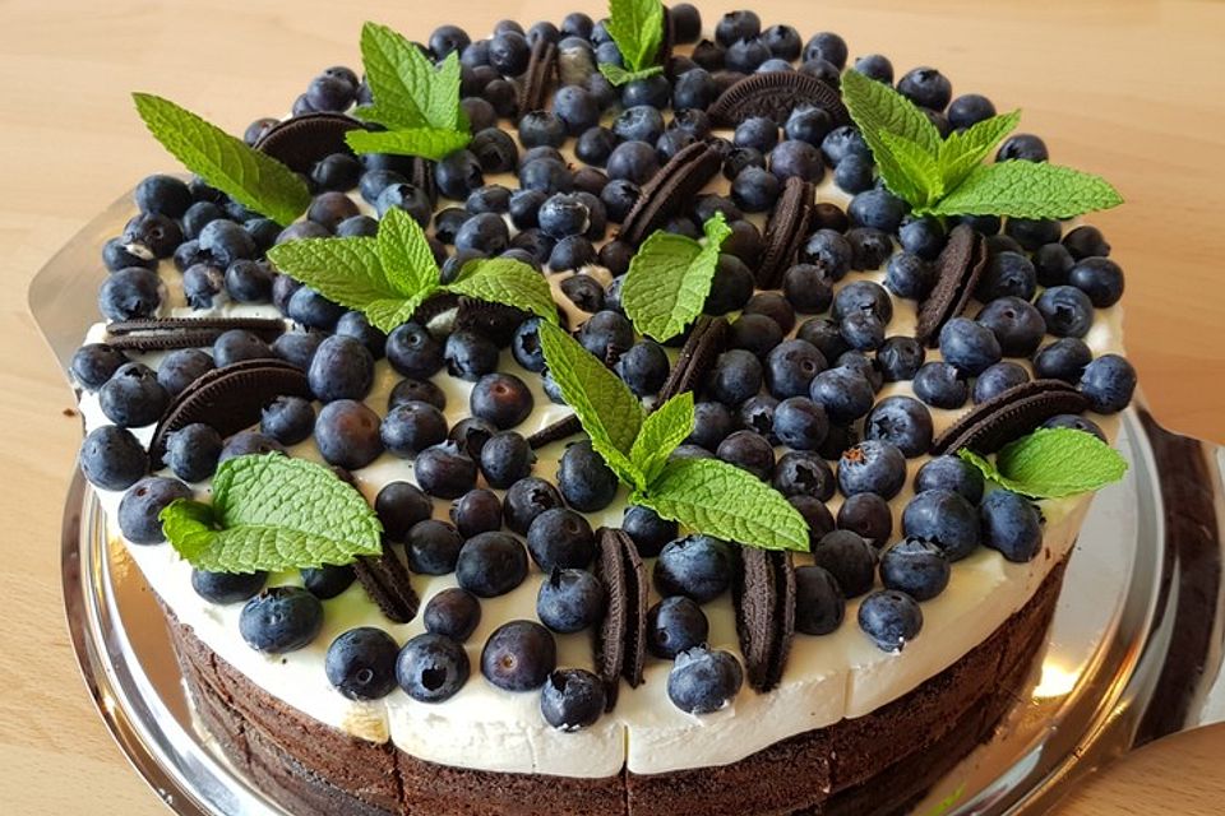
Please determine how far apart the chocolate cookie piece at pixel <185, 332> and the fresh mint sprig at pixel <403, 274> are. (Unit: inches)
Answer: approx. 2.3 inches
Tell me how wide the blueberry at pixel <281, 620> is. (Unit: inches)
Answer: approx. 0.7 inches
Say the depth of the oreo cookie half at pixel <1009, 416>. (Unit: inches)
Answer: approx. 18.6 inches
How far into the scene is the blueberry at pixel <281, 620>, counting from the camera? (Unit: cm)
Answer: approx. 43.5 centimetres
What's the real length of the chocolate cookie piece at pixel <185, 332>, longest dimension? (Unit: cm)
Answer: approx. 4.5 centimetres
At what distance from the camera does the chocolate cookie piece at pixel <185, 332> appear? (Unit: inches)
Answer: approx. 19.9 inches
